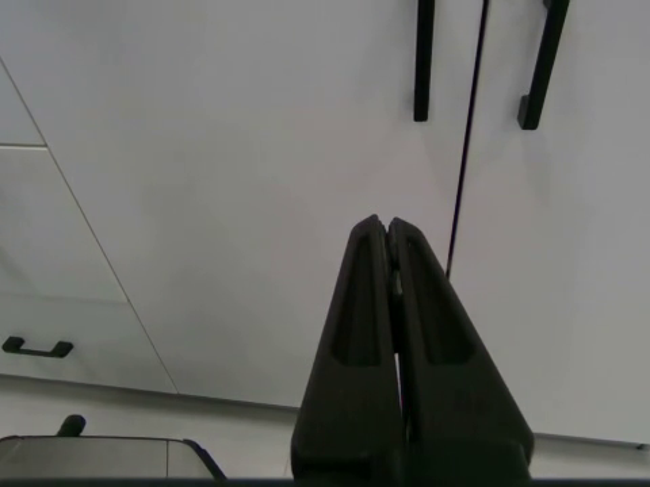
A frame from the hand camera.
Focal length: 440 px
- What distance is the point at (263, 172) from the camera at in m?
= 0.414
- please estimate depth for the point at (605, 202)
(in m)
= 0.372
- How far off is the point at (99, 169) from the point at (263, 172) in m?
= 0.167
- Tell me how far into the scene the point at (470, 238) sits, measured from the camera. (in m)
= 0.423
